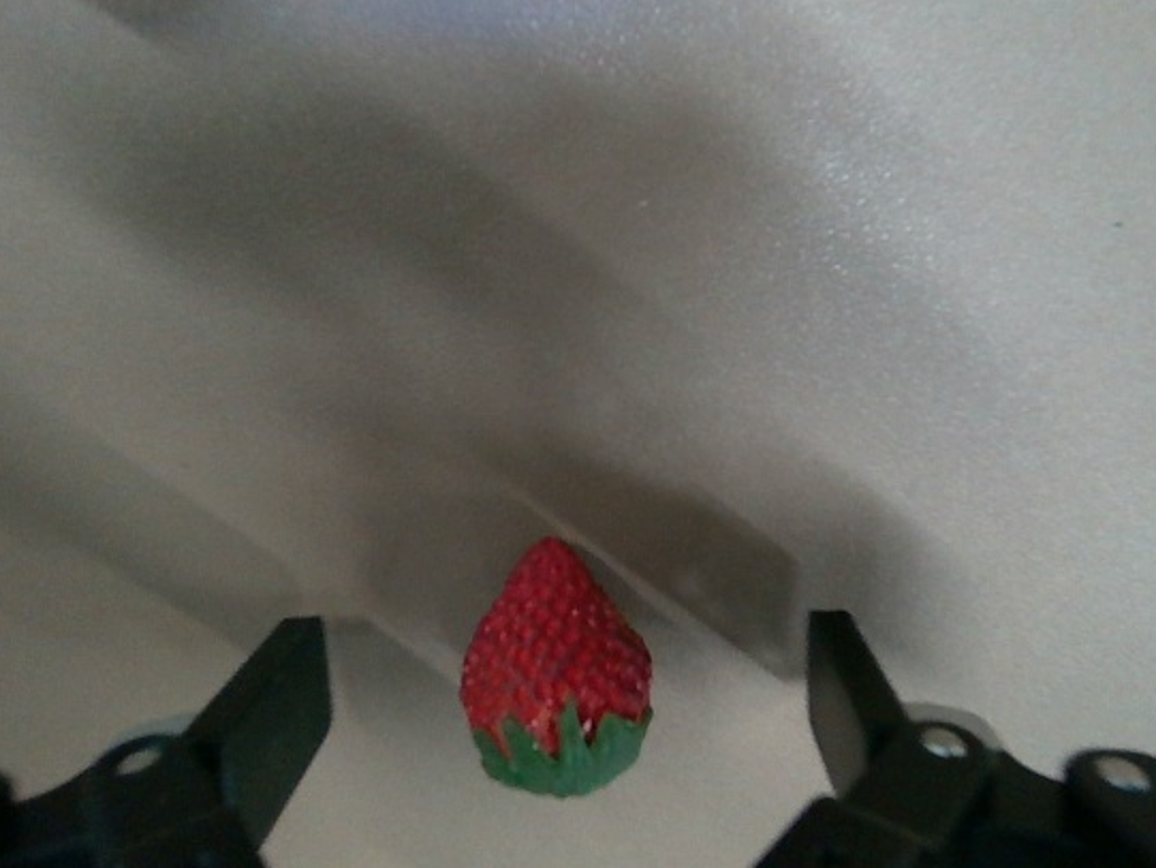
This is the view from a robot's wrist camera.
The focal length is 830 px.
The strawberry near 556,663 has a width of 3.0 centimetres.
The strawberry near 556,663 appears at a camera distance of 12.8 centimetres.
